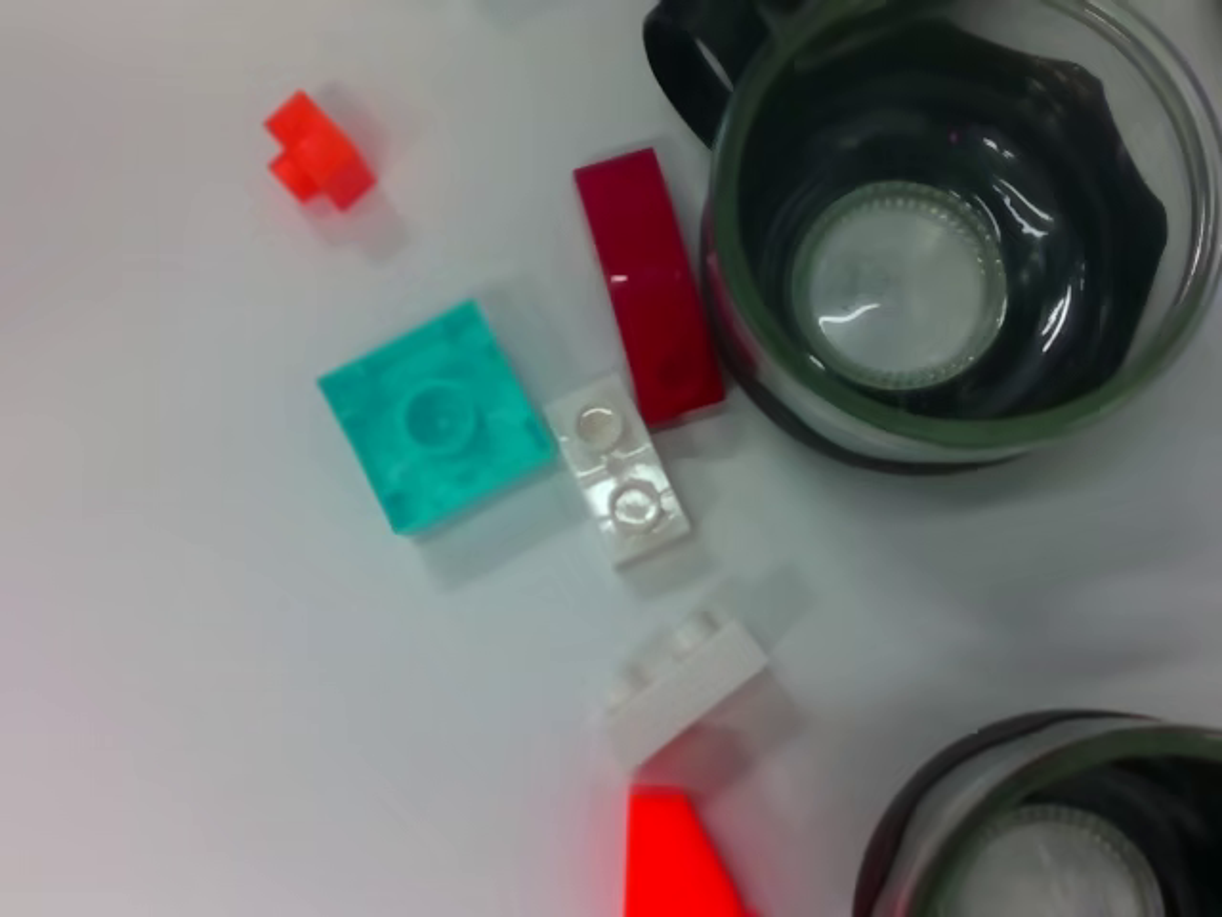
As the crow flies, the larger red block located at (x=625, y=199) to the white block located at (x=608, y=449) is 48 millimetres.
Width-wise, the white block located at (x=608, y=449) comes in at 15 millimetres.
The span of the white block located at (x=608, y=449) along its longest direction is 33 millimetres.
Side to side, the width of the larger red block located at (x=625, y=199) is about 15 millimetres.
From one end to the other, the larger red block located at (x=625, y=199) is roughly 51 millimetres.
